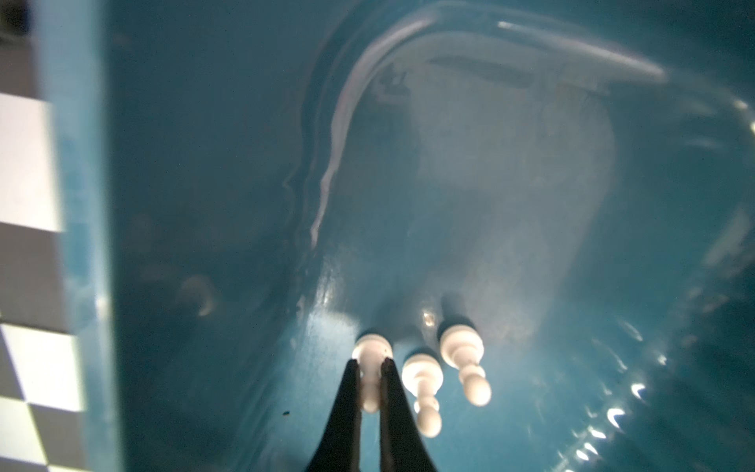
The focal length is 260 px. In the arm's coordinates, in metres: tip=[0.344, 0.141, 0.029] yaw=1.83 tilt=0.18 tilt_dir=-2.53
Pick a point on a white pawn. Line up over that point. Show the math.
White pawn: at (372, 346)
Spot straight below the gripper: (366, 352)
Gap right in the image ≈ 0.002 m
Gap up in the image ≈ 0.004 m
Image right, in the arm's axes = (cos(yaw), sin(yaw)) = (cos(1.83), sin(1.83)) = (-0.256, 0.967)
Image up, in the arm's axes = (-sin(yaw), cos(yaw)) = (-0.967, -0.256)
Move = gap right × image right + gap up × image up = 0.002 × (-0.256, 0.967) + 0.004 × (-0.967, -0.256) = (-0.004, 0.001) m
Goal = tip + move = (0.344, 0.141) + (-0.004, 0.001) = (0.340, 0.142) m
Distance to move = √((-0.004)² + 0.001²) = 0.004 m
Lined up before moving (within 0.02 m)? 0.004 < 0.02, so yes
